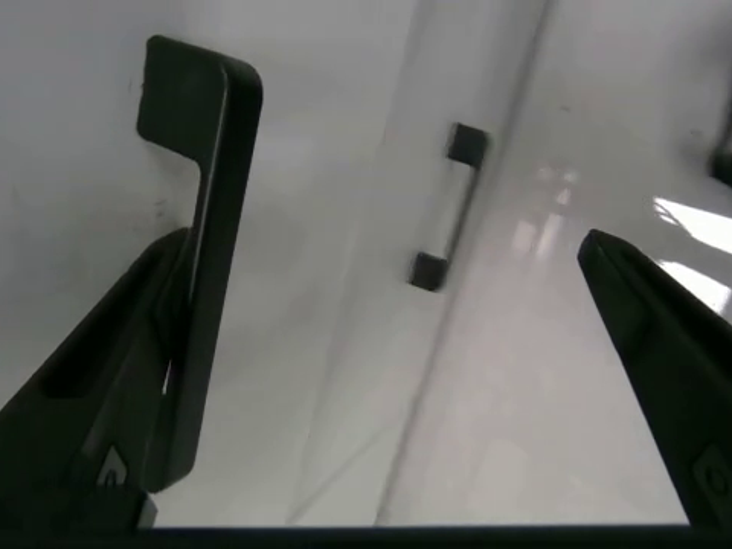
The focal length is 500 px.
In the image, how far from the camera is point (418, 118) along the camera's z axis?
0.248m

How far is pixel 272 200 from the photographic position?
0.171m

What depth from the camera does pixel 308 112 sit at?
171 millimetres

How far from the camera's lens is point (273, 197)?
0.171 m
